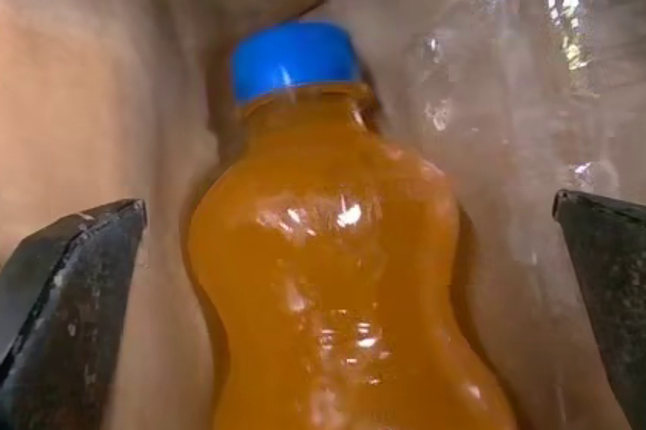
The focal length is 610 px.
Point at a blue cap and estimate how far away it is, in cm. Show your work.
Location: (293, 59)
Edges: (230, 70), (352, 45)
Size in the image = sqrt((352 - 230)^2 + (70 - 45)^2) = 125 px
Physical size ≈ 2.7 cm
Distance from the camera = focal length * physical size / size in the image = 610 * 2.7 / 125 = 13.2 cm
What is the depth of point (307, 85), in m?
0.128
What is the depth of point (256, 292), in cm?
11.3
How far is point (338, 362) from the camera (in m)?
0.106
